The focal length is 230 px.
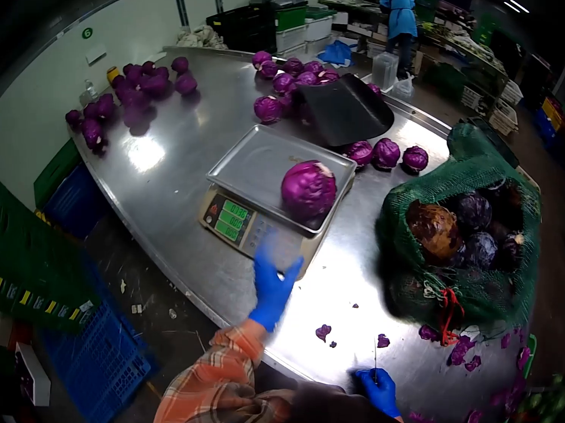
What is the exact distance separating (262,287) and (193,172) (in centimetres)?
51.0

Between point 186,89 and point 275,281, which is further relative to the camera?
point 186,89

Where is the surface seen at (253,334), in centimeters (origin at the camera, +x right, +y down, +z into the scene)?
(-5.1, 20.7, 35.1)

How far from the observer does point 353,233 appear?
616mm

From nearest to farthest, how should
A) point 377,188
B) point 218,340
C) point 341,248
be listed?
point 218,340 → point 341,248 → point 377,188

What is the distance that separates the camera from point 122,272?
51.92 inches

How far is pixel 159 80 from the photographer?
39.14 inches

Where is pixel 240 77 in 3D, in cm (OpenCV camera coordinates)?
(-49.3, -151.5, 230.4)

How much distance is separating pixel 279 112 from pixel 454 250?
2.364ft

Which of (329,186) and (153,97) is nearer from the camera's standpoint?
(329,186)

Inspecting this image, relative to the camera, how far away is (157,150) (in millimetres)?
817

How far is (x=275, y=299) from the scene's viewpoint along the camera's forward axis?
15.67 inches

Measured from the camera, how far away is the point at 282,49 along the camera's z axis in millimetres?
2117

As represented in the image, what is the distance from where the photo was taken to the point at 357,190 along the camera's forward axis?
68.6 cm

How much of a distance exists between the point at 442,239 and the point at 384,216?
20.3cm

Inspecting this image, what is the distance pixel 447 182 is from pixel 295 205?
0.399m

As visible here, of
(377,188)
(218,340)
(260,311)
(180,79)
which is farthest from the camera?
(180,79)

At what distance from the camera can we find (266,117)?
81.7 centimetres

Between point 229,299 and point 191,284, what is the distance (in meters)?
0.115

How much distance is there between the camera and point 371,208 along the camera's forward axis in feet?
2.147

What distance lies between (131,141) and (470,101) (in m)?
3.508

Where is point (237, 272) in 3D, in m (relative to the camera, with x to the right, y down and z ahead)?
(-0.115, 0.155, 0.575)

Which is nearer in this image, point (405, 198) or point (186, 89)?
point (405, 198)
